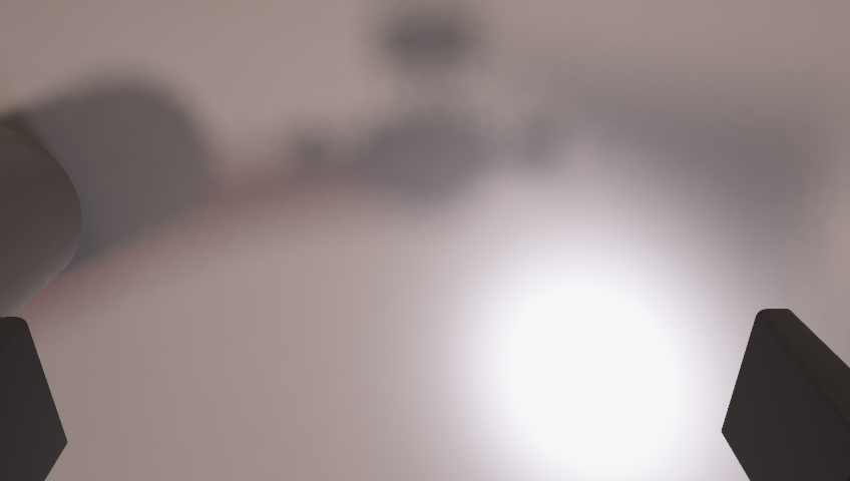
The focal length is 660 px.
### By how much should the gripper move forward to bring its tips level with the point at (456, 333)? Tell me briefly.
About 9.4 cm.

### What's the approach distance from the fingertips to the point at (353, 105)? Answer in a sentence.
The point at (353, 105) is 11.0 cm ahead.

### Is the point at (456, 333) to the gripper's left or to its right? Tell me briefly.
From what I can see, right.

